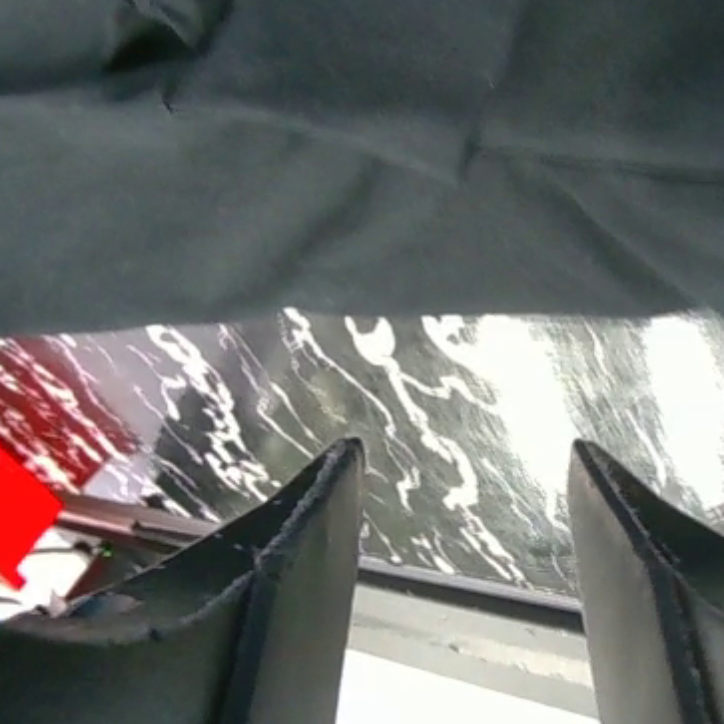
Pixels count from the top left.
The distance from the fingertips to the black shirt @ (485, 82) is 8.6 centimetres.
